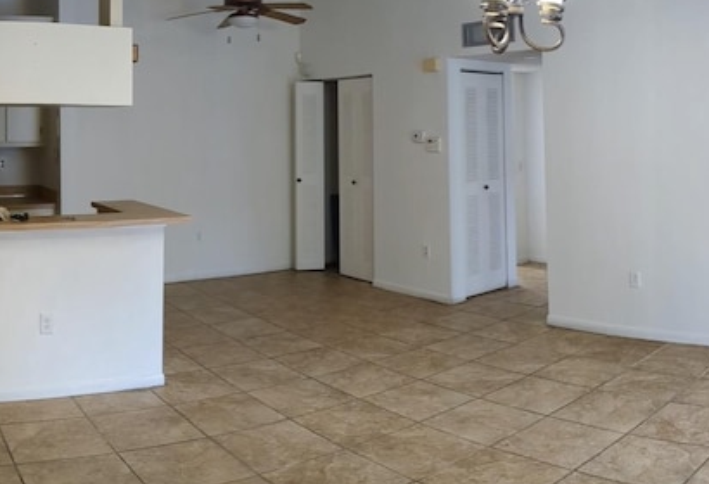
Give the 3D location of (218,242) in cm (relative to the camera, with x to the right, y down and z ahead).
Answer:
(-136, 1, 846)

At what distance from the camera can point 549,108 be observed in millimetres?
6482

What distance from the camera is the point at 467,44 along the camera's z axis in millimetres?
7090

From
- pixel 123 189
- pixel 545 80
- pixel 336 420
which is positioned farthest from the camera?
pixel 123 189

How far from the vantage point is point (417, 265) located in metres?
7.64

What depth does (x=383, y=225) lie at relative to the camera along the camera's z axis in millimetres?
7953

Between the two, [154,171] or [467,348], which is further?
[154,171]

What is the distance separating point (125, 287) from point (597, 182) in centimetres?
350

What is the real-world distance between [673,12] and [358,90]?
3147 millimetres

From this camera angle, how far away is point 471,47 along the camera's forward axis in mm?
7079

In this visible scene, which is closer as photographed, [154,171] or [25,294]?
[25,294]

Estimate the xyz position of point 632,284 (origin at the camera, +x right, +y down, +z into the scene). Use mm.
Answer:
(1949, 305, 6177)

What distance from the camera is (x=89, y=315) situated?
4.52 metres

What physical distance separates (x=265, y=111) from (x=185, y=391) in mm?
4604

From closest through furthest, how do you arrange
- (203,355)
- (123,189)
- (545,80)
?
(203,355) → (545,80) → (123,189)

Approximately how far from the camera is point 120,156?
25.5 ft

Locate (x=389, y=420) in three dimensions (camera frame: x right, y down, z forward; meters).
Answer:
(0.17, 0.89, 4.20)

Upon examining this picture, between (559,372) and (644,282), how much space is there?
4.34ft

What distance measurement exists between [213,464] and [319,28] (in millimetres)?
5883

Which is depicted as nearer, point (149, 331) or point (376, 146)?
point (149, 331)

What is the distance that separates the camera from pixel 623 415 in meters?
4.36

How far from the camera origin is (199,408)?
170 inches

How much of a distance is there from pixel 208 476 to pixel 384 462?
757mm
